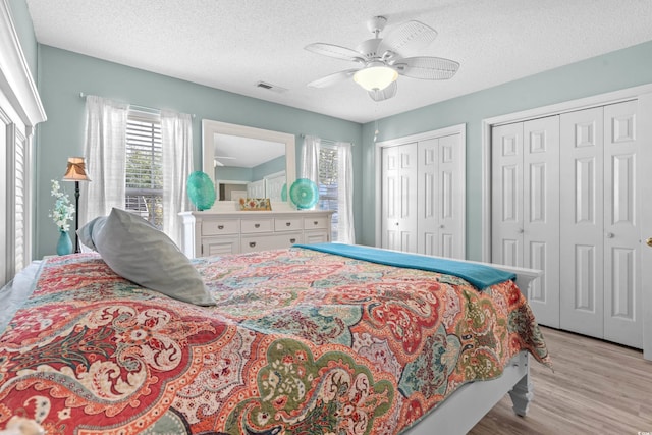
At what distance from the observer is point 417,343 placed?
3.74 feet

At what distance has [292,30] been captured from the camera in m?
2.58

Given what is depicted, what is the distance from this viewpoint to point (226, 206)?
3.83 meters

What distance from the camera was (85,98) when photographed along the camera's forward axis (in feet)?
9.84

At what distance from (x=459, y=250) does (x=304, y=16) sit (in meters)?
3.11

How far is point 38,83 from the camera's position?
2734 mm

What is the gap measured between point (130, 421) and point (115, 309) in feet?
0.85

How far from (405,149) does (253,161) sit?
218 cm

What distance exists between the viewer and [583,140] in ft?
10.3

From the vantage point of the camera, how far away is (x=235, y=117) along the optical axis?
3938 mm

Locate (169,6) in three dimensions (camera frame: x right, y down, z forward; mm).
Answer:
(-1074, -1448, 2260)

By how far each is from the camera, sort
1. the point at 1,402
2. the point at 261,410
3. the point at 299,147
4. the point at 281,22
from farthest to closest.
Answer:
1. the point at 299,147
2. the point at 281,22
3. the point at 261,410
4. the point at 1,402

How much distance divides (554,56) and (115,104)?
4115 mm

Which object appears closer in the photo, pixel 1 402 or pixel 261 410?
pixel 1 402

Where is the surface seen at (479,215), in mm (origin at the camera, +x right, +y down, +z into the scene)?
(1828, -24, 3924)

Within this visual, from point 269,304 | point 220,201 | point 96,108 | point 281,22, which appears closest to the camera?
point 269,304

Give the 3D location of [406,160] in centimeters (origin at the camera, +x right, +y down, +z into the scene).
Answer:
(117, -82, 473)

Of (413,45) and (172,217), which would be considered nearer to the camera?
(413,45)

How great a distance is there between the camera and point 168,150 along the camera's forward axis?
11.3 ft

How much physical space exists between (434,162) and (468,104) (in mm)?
800

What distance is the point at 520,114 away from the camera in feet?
11.6

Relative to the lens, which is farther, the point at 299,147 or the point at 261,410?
the point at 299,147

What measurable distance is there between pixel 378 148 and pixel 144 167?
322cm
